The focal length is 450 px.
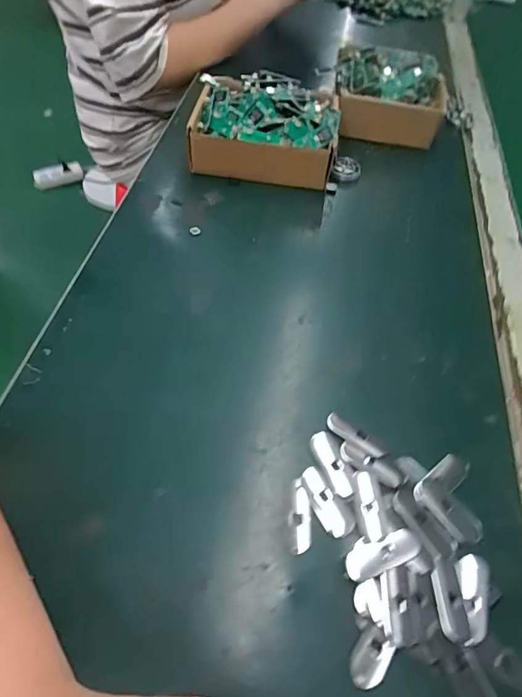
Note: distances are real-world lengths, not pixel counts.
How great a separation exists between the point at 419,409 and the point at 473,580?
125mm

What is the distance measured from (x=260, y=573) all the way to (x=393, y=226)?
1.188ft

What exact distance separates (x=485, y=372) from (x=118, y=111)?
0.766 meters

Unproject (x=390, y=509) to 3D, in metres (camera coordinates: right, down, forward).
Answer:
(0.091, 0.113, 0.316)

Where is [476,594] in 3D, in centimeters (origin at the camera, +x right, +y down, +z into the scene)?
(13.8, 15.7, 28.9)

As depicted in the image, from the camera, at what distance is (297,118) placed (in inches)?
19.55

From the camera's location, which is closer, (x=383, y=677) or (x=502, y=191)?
(x=383, y=677)

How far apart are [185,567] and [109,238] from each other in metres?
0.327

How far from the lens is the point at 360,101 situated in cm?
56.8

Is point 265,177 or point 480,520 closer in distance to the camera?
point 480,520

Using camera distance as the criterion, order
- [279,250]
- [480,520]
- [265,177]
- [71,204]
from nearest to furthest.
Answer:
[480,520]
[279,250]
[265,177]
[71,204]

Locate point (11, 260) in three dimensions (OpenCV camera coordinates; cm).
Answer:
(-76.2, -26.9, 137.7)

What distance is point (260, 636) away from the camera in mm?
274

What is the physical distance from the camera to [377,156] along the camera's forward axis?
58.2cm

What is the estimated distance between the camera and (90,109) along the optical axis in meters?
0.845

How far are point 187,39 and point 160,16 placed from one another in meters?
0.083

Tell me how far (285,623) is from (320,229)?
37.6 centimetres

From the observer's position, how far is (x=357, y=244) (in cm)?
46.6

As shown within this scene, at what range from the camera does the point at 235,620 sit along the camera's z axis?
280mm

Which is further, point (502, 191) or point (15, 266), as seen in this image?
point (15, 266)

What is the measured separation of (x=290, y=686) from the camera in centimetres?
25.9

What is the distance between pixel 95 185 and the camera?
61.19 inches

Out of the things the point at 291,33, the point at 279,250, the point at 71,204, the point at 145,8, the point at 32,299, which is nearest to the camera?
the point at 279,250
